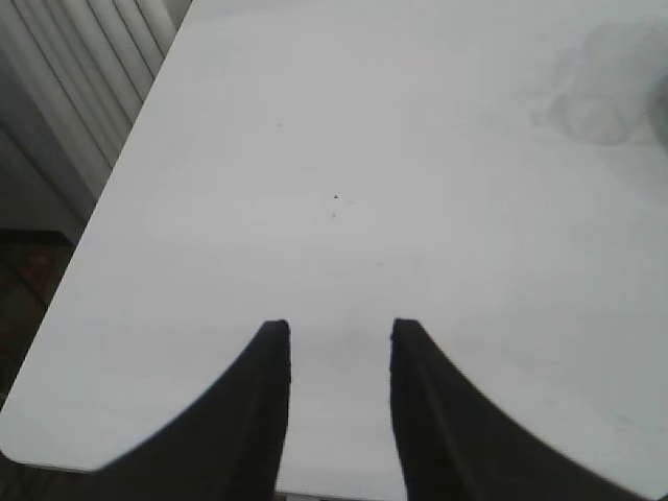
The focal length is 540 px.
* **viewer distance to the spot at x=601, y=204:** 0.43 metres
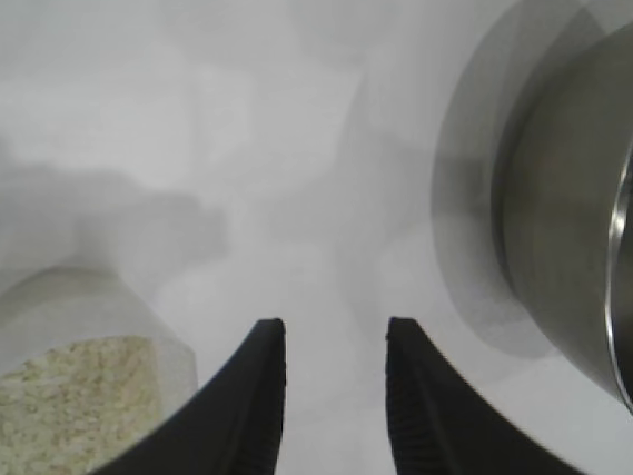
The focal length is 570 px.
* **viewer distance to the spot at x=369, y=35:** 0.25 metres
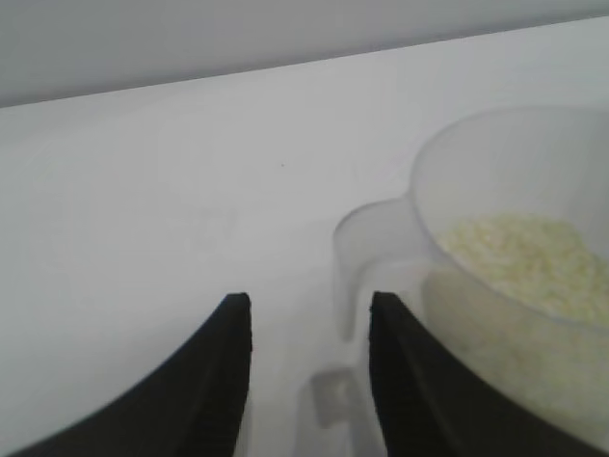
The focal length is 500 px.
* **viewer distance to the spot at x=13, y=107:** 0.31 metres
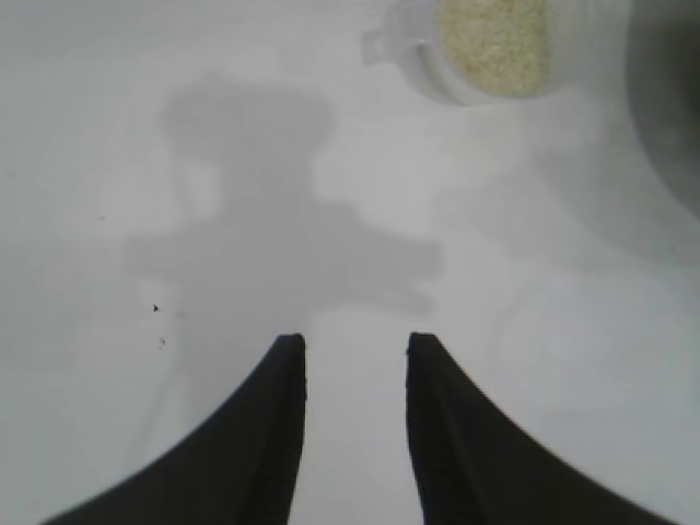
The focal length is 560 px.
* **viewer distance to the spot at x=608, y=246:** 0.32 metres
